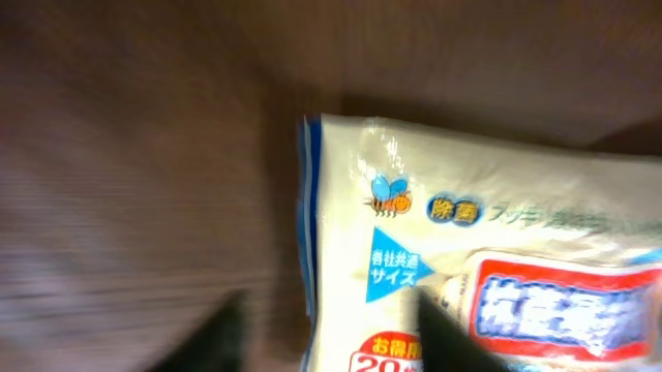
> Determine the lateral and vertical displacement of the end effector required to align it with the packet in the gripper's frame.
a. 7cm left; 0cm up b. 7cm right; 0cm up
b. 7cm right; 0cm up
